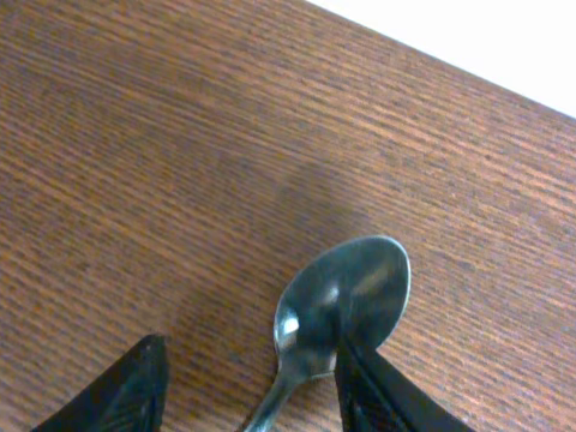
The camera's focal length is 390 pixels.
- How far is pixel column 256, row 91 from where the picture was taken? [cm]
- About 11.4 cm from the camera.
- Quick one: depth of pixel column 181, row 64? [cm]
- Somewhere near 11.2 cm.
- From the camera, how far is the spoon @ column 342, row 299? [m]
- Maybe 0.100 m.
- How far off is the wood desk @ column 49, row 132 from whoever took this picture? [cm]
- Its depth is about 10.3 cm.
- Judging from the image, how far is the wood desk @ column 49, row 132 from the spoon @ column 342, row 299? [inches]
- It comes to 3.6 in.
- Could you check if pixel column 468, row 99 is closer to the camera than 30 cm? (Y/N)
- Y.
